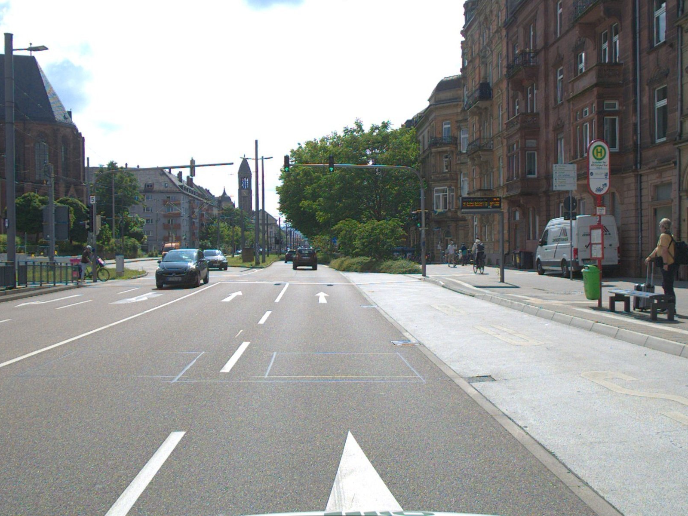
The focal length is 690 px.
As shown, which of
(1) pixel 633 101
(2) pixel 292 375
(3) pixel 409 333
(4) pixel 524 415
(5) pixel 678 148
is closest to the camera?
(4) pixel 524 415

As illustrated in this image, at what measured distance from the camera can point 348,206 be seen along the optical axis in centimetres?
7423

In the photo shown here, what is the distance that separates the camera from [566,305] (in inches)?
612

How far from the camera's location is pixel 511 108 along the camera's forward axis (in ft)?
154

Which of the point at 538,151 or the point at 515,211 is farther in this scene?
the point at 515,211

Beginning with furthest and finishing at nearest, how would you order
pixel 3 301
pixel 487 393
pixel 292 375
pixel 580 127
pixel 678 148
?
1. pixel 580 127
2. pixel 678 148
3. pixel 3 301
4. pixel 292 375
5. pixel 487 393

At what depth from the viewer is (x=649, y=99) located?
27788 millimetres

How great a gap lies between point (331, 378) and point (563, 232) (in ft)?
78.7

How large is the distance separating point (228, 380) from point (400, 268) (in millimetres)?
31456

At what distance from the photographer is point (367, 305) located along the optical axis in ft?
64.9

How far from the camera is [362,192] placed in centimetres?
7373

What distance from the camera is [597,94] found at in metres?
29.5

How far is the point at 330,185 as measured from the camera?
7566 cm

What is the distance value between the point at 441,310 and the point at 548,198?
2446 cm

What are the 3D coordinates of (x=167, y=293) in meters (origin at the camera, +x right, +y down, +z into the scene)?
(-6.22, 1.20, 24.47)

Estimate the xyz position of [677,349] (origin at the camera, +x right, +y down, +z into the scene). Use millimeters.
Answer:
(4511, 1184, 9417)

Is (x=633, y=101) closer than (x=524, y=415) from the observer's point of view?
No

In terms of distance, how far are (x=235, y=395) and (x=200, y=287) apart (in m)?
21.2

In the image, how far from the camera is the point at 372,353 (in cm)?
1057

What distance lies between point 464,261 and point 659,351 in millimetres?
42688

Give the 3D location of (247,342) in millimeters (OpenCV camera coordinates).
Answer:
(-1632, 1362, 11813)

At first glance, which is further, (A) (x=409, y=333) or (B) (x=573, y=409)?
(A) (x=409, y=333)

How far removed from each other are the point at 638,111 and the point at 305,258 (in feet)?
94.6
